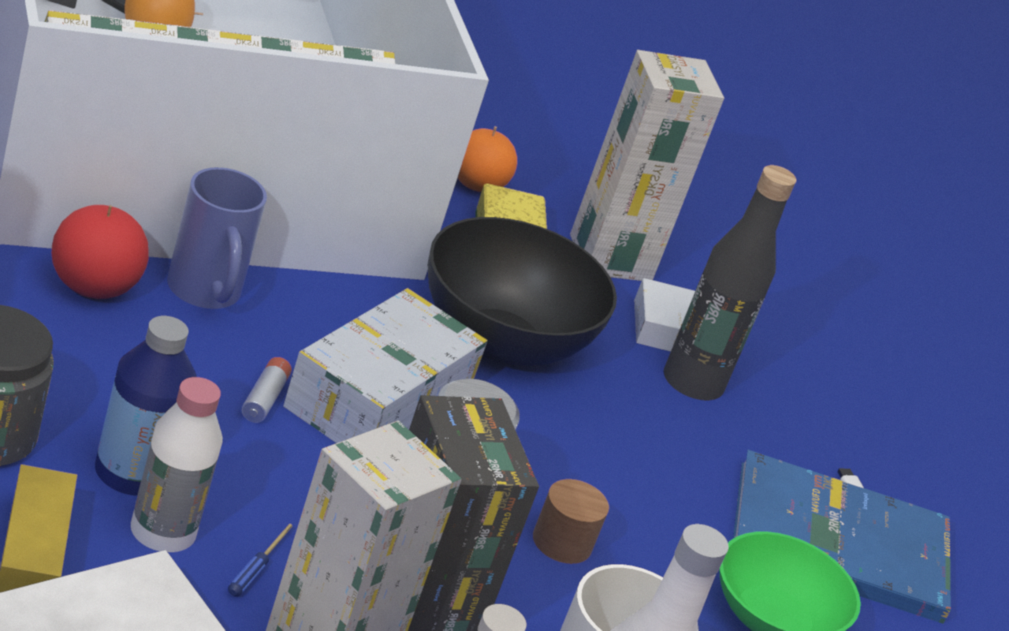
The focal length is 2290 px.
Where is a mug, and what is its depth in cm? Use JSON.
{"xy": [216, 237], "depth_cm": 195.1}
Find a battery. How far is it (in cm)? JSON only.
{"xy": [266, 390], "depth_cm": 189.2}
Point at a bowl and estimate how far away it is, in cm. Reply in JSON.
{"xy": [787, 585], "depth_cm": 190.0}
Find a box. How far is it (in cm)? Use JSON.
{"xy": [381, 367], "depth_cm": 189.4}
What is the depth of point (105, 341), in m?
1.917
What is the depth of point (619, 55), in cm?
259.6
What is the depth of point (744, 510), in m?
1.952
